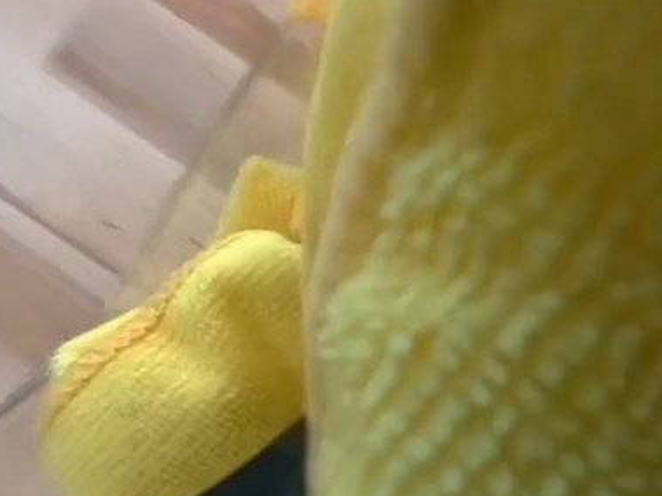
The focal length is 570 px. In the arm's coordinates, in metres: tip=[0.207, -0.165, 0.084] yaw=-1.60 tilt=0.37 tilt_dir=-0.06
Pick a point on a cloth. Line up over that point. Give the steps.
Cloth: pixel (622, 177)
Where the gripper would land: (422, 353)
Error right in the image ≈ 0.011 m
Error up in the image ≈ 0.030 m
Image right, in the arm's axes = (cos(yaw), sin(yaw)) = (cos(-1.60), sin(-1.60)) = (-0.029, -1.000)
Image up, in the arm's axes = (-sin(yaw), cos(yaw)) = (1.000, -0.029)
Move = error right × image right + error up × image up = 0.011 × (-0.029, -1.000) + 0.030 × (1.000, -0.029) = (0.030, -0.012) m
Goal = tip + move = (0.207, -0.165) + (0.030, -0.012) = (0.237, -0.177) m
Length of the move = √(0.030² + (-0.012)²) = 0.032 m
Lined up before moving (within 0.02 m)? 0.032 ≥ 0.02, so no
